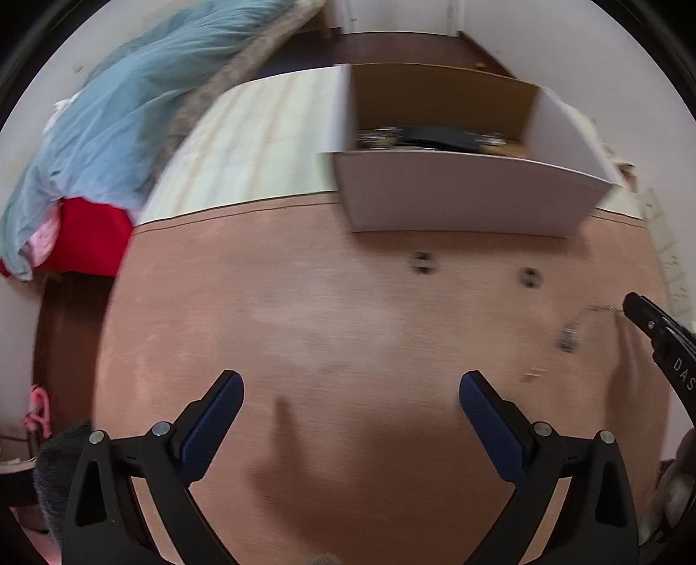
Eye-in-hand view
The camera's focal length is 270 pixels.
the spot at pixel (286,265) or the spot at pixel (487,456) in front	the spot at pixel (487,456)
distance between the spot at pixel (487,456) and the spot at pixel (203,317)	20.3cm
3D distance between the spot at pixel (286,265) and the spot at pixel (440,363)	11.3cm
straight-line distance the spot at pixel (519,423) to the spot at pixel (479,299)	9.4cm
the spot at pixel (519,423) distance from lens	6.7cm
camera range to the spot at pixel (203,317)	16.6cm
